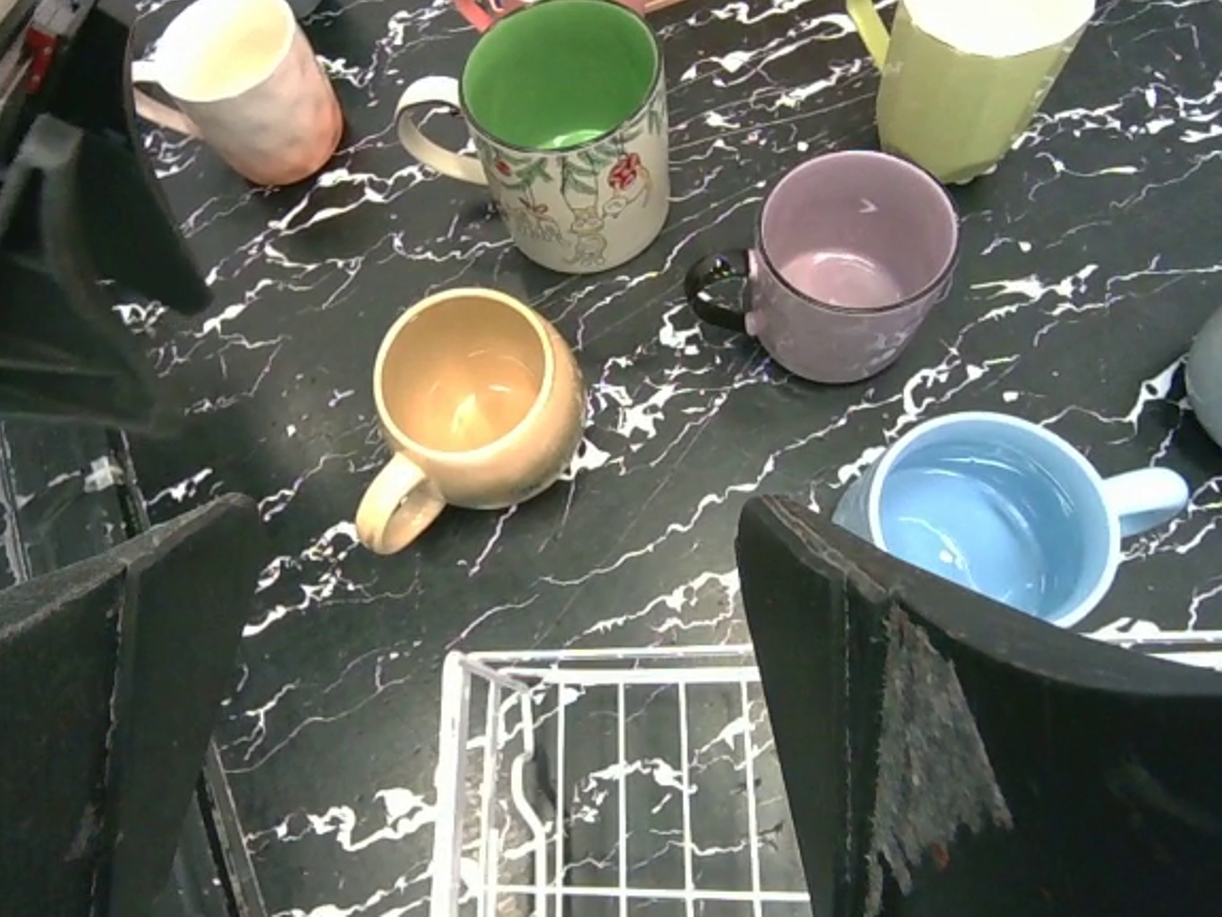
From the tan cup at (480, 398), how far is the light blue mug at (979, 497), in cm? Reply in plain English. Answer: distance from the tan cup at (480, 398) to the light blue mug at (979, 497) is roughly 25.2 cm
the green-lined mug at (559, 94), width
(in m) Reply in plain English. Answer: For the green-lined mug at (559, 94), the width is 0.136 m.
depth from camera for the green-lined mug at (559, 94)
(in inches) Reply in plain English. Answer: The green-lined mug at (559, 94) lies at roughly 18.7 in from the camera.
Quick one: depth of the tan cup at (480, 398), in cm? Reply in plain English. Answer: In this image, the depth of the tan cup at (480, 398) is roughly 44.6 cm.
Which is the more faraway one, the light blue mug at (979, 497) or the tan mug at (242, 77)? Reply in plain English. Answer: Comparing the light blue mug at (979, 497) with the tan mug at (242, 77), the object at greater depth is the tan mug.
